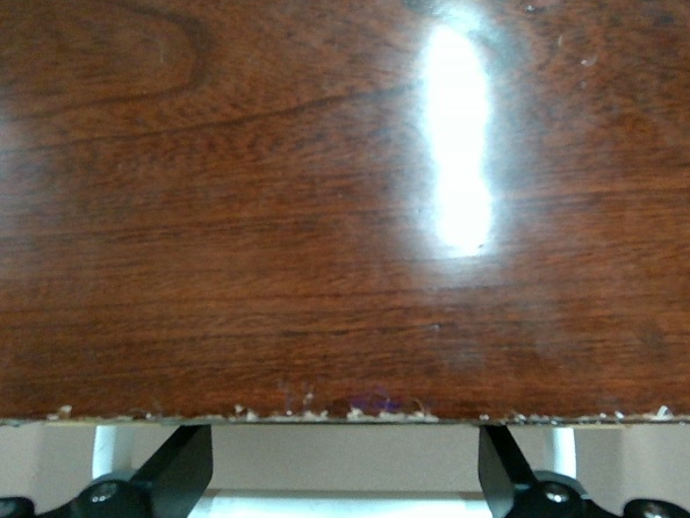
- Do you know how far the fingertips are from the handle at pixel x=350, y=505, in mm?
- 21 millimeters
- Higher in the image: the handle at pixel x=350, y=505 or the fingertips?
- the fingertips
